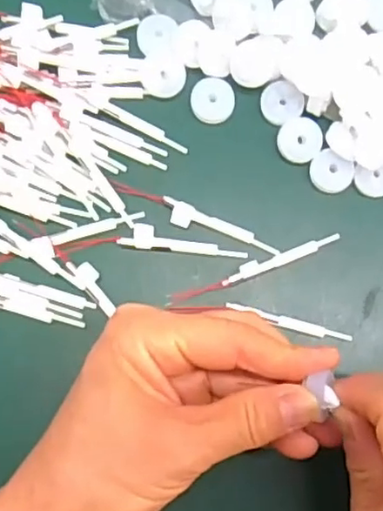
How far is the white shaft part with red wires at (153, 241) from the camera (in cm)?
28.2
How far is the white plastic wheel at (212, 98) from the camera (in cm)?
29.2
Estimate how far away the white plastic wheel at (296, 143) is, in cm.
29.2
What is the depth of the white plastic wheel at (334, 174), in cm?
29.2
